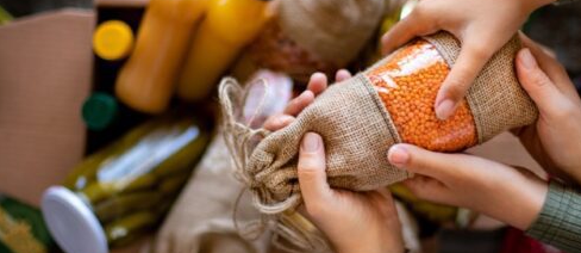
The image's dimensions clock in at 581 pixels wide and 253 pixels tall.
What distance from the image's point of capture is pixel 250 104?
0.62 metres

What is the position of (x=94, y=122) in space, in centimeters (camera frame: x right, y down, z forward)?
(-24, -1, 71)

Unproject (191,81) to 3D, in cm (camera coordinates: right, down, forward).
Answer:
(-12, -6, 72)

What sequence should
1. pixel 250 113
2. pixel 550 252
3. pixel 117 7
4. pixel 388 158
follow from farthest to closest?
pixel 550 252 → pixel 117 7 → pixel 250 113 → pixel 388 158

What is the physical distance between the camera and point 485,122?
0.45m

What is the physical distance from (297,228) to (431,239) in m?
0.28

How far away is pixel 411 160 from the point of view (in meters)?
0.43

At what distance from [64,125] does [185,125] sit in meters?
0.18

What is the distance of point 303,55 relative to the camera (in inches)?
25.8

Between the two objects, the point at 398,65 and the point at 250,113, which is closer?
the point at 398,65

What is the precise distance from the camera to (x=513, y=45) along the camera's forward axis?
1.50 feet

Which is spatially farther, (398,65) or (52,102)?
(52,102)

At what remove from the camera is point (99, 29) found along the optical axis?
2.26 ft

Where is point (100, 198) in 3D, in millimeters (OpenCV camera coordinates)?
(-220, 83, 682)

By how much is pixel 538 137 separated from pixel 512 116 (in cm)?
6

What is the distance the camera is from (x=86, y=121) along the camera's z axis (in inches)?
27.9

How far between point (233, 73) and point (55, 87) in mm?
269

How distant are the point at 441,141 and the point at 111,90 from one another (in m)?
0.49

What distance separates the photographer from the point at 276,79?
66 cm

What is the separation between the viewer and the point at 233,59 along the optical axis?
2.30ft

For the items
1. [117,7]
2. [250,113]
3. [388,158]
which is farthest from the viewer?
[117,7]

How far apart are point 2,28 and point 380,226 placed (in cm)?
61
